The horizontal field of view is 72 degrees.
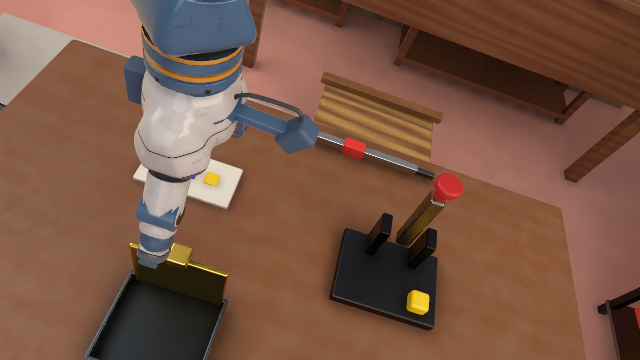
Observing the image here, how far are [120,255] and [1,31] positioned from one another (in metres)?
1.729

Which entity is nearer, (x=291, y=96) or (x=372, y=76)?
(x=291, y=96)

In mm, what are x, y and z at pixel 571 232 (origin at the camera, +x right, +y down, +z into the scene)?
(1133, 237, 1973)

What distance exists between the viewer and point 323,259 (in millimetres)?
673

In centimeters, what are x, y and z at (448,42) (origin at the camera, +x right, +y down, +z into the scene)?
(73.4, -78.5, 250.1)

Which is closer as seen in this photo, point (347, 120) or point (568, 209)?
point (347, 120)

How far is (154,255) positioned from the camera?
0.324 m

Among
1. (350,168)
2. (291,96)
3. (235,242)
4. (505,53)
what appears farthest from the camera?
(291,96)

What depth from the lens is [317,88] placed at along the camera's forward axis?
209.3 cm

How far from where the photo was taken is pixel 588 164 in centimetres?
206.4

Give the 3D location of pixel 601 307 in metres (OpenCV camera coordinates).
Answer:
(1.121, 0.508, 1.744)

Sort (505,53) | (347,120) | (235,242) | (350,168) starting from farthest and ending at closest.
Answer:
1. (505,53)
2. (347,120)
3. (350,168)
4. (235,242)

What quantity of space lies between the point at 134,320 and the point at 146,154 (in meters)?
0.358

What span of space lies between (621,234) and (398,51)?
139.1 centimetres

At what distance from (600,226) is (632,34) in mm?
900

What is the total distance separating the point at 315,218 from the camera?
28.05 inches

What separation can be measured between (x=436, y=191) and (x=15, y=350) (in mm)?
528

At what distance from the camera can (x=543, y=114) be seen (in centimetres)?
244.6

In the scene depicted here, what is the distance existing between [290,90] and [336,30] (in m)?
0.590

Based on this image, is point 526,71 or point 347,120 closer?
point 347,120

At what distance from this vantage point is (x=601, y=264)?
6.260 ft

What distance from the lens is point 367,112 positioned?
1607 mm

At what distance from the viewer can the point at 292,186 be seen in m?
0.737
